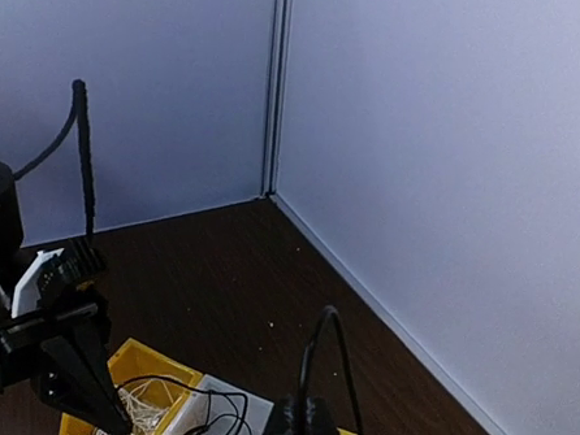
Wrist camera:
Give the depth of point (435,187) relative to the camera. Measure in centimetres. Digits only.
62.3

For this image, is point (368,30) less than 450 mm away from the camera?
No

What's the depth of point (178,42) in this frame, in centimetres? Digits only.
79.8

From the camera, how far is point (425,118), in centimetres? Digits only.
60.8

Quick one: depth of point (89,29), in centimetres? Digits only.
69.4

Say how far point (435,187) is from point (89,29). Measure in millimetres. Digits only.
655

